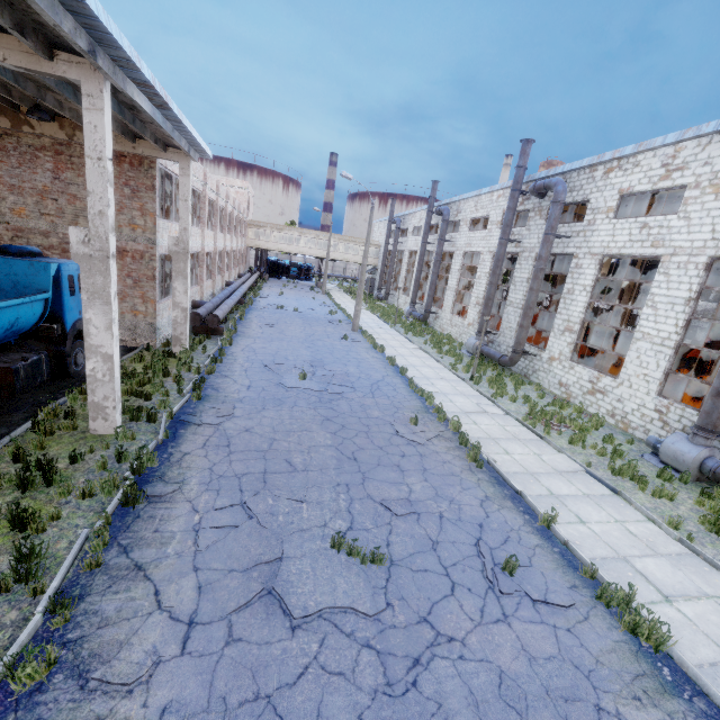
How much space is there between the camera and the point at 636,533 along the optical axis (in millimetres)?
8297

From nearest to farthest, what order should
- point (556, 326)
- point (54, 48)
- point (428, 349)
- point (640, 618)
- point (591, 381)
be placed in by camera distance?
point (640, 618), point (54, 48), point (591, 381), point (556, 326), point (428, 349)

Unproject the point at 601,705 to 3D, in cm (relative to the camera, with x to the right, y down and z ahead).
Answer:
(316, 452, 471)

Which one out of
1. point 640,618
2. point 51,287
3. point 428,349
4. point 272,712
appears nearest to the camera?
point 272,712

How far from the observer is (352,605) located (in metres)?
5.48

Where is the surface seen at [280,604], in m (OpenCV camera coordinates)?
(-1.19, 3.67, 5.39)

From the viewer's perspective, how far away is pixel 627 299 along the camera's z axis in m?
34.4

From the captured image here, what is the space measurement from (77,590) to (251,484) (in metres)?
3.31

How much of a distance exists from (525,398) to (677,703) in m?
11.9

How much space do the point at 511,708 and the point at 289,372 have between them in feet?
41.3

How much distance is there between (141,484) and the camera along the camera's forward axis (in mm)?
7457

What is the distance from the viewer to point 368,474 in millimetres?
9023

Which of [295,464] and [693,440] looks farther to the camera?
[693,440]

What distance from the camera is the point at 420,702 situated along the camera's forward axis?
445 cm

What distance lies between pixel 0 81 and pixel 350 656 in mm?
16194

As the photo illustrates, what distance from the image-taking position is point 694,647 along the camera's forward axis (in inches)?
225

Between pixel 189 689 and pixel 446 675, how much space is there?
3212 mm

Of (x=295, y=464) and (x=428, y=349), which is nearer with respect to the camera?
(x=295, y=464)

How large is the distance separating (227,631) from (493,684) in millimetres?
3620

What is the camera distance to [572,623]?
19.1 ft

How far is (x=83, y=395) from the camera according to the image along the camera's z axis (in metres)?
10.4

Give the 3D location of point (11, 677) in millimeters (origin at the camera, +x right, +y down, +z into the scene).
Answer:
(-3899, 3559, 4031)

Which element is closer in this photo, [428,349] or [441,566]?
[441,566]
